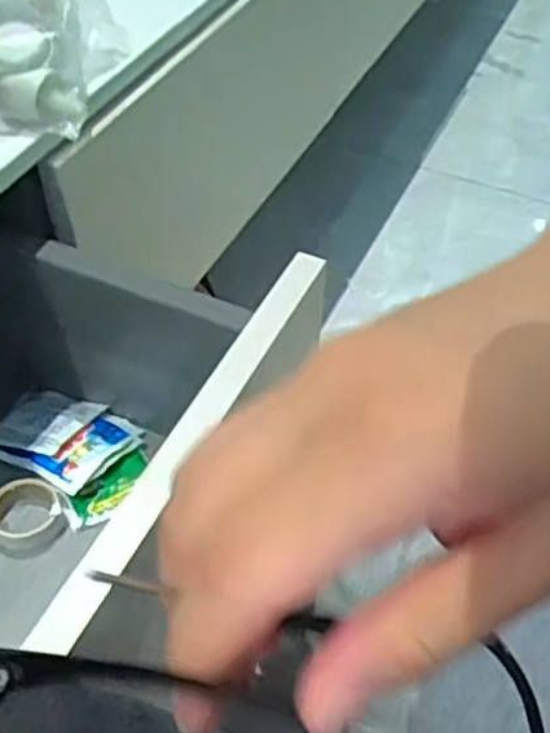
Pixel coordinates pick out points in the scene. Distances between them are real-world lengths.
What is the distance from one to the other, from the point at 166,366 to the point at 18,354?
0.112 meters

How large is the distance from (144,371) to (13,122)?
17.3 centimetres

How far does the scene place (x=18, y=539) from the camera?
528 millimetres

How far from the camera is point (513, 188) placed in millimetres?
1285

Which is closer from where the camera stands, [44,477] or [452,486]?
[452,486]

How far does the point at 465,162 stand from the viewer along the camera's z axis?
131.5 cm

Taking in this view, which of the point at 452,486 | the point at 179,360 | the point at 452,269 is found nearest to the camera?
the point at 452,486

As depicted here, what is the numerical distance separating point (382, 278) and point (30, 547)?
72.3cm

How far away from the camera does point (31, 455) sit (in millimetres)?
564

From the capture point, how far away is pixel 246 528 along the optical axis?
0.141m

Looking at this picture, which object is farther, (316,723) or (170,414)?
(170,414)

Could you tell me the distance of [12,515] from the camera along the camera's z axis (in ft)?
1.834

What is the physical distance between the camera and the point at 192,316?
494mm

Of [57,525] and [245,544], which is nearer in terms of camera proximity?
[245,544]

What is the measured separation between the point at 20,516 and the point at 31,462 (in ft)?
0.126

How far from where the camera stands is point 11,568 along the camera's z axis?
0.524 m

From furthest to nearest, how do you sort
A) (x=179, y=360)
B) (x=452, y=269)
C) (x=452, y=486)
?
(x=452, y=269) → (x=179, y=360) → (x=452, y=486)

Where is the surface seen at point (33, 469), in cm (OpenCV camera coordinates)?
(-16.9, 7.3, 56.4)

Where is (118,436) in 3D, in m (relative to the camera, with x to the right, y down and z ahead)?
(-0.115, 0.052, 0.594)

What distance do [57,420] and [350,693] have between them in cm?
46.6

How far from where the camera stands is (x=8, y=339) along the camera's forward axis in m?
0.565

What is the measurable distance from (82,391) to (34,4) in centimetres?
25.5

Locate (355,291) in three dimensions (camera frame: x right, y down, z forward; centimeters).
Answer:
(10.9, -10.0, 109.2)
